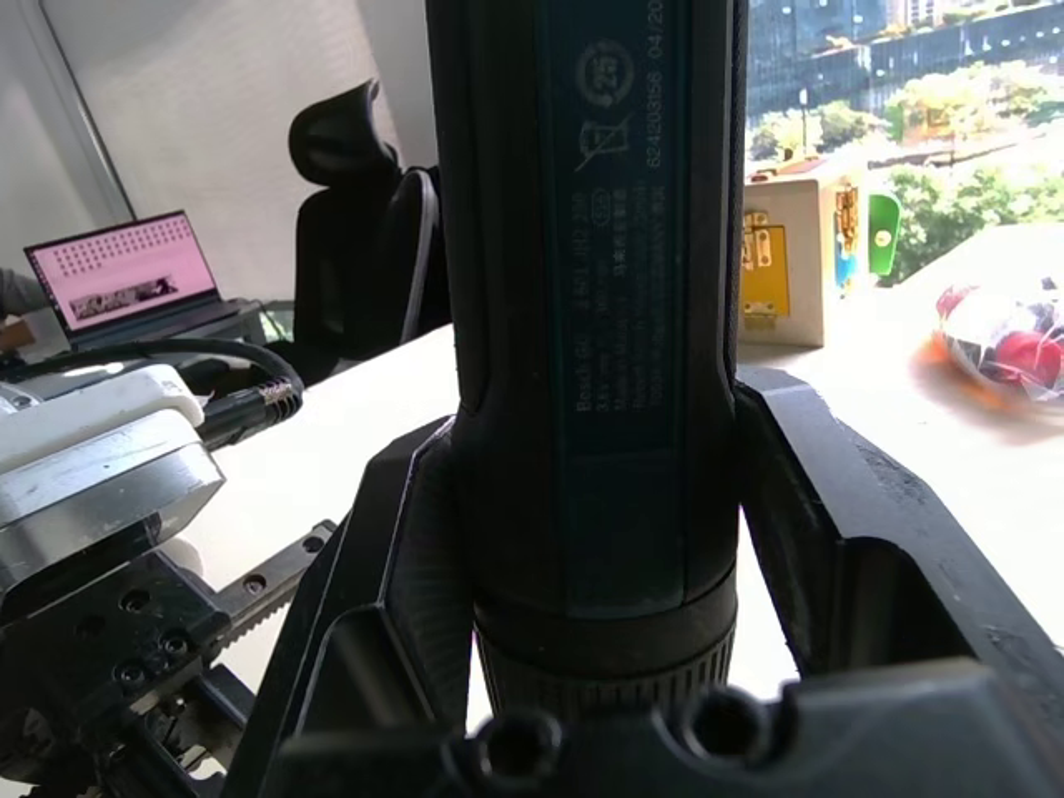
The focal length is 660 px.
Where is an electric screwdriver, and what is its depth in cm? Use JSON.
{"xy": [592, 157], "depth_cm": 6.3}
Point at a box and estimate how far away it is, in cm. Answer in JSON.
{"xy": [807, 206], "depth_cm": 45.8}
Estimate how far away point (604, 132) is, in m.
0.062
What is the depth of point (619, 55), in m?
0.060
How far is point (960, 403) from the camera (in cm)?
39.0
